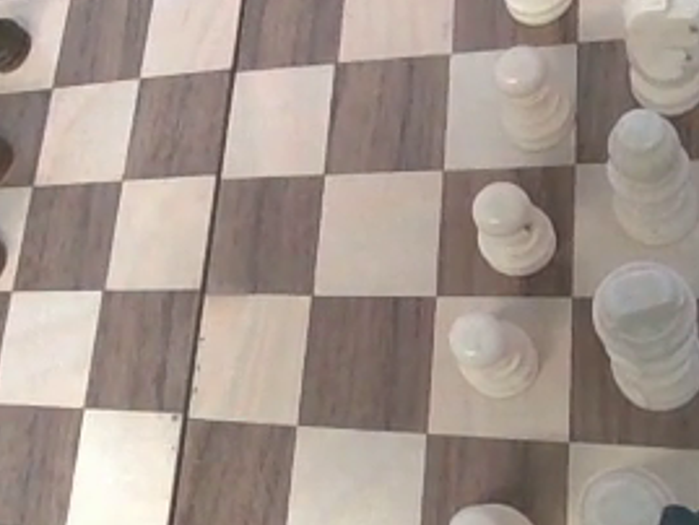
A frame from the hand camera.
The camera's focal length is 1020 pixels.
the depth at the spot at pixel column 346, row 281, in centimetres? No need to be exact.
24 centimetres.
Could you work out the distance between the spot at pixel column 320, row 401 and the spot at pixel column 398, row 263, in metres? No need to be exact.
0.04 metres.
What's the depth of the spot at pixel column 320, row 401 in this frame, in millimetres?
233 millimetres.
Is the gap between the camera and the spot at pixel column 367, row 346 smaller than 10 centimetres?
No.
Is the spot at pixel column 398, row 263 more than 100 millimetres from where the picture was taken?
Yes.
